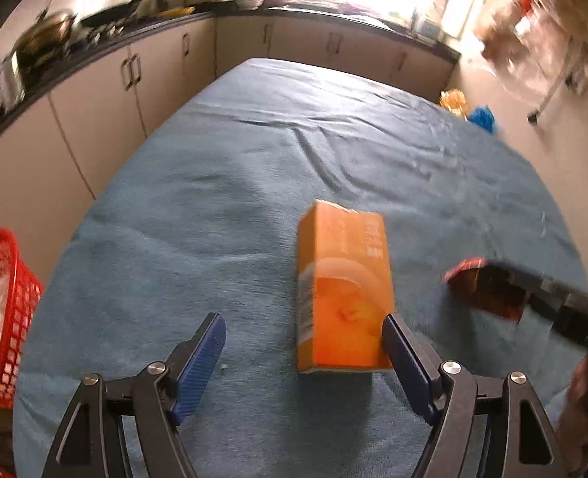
Input: closest to cam between the blue cloth-covered table at (224, 173) and the long orange cardboard carton at (342, 292)?
Output: long orange cardboard carton
Input: what depth is the point at (476, 275) at
Report lengths in mm. Leave out the unit.
Output: 138
Input: what is distance of the point at (300, 112) to the camera
Report lengths in mm. Leave out the unit.
Output: 280
Input: Estimate, in the real 3D scene, the distance from the long orange cardboard carton at (342, 292) to the point at (476, 275). Report lengths in mm. Leave out the unit.
Output: 101
Input: Tell me whether the point at (152, 210) is closer to the camera than the point at (359, 69). Yes or no?
Output: yes
